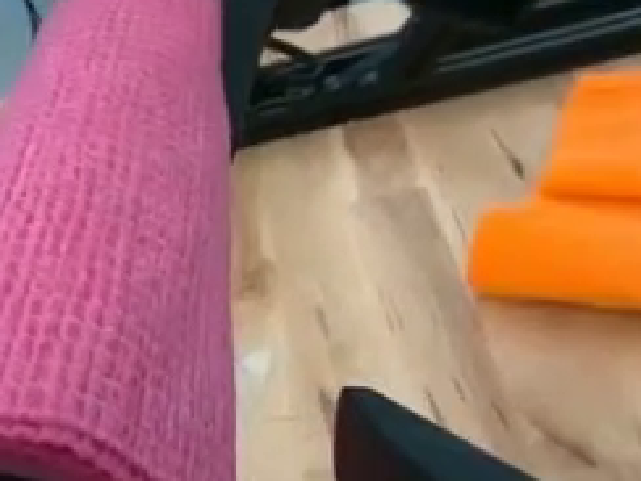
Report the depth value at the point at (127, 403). 8.5 cm
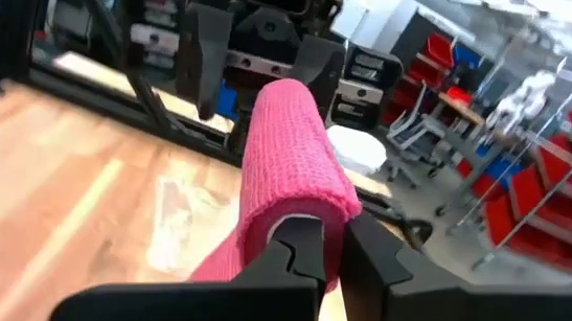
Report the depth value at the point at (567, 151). 237.8 cm
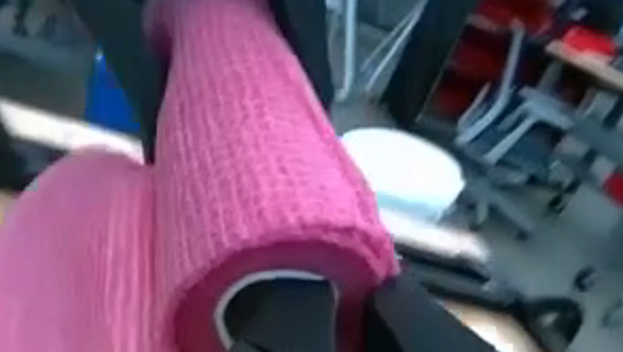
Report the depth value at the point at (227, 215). 9.4 cm
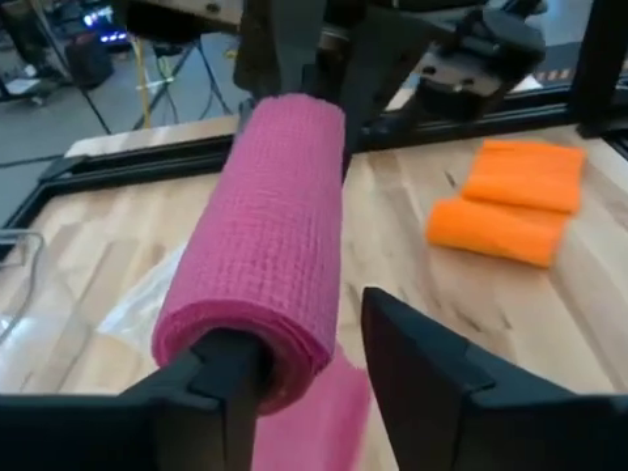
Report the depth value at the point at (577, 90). 52.3 cm
